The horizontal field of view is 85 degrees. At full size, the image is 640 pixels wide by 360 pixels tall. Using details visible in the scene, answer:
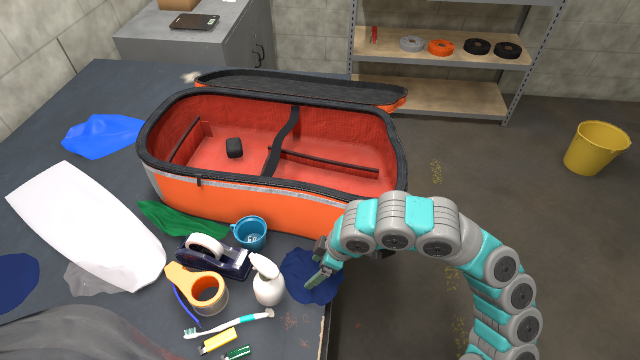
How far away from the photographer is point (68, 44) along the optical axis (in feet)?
4.779

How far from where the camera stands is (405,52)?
2.331 metres

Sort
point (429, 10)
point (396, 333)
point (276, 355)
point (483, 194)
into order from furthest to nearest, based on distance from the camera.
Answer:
point (429, 10), point (483, 194), point (396, 333), point (276, 355)

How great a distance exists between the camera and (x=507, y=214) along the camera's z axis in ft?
6.700

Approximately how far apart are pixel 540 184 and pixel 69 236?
7.942ft

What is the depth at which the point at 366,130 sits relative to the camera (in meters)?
1.108

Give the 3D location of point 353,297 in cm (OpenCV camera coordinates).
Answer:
(16.3, 57.3, 170.2)

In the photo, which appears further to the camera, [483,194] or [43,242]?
[483,194]

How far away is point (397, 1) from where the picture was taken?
2.458 meters

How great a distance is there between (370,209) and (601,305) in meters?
1.728

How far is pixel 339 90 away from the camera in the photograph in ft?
4.313

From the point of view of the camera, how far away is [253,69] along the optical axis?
1.513 metres

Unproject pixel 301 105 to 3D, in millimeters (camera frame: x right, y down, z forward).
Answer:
(-57, -231, 1081)

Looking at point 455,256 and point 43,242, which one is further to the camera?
point 43,242

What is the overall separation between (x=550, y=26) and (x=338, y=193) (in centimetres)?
201.5

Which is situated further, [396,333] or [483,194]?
[483,194]

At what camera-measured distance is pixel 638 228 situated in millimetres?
1975

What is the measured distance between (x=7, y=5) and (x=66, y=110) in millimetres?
373

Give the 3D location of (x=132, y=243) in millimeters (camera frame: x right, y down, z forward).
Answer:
(-491, 166, 914)

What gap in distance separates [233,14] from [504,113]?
1.962m

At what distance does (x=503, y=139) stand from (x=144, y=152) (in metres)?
2.383

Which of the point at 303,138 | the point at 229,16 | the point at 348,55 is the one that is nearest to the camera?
the point at 303,138

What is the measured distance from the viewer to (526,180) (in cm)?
222.4
